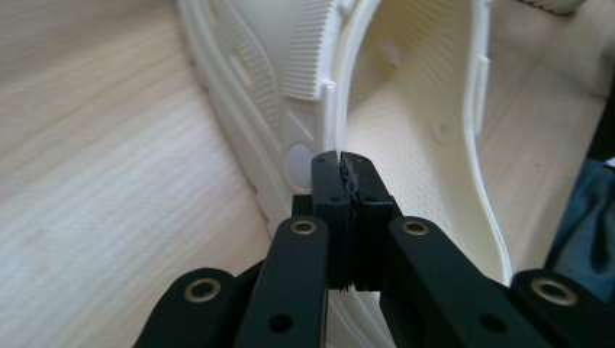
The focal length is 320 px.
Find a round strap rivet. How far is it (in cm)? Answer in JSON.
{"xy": [300, 161], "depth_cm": 12.7}
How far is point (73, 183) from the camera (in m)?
0.133
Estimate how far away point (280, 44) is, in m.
0.125
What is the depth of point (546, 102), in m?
0.276
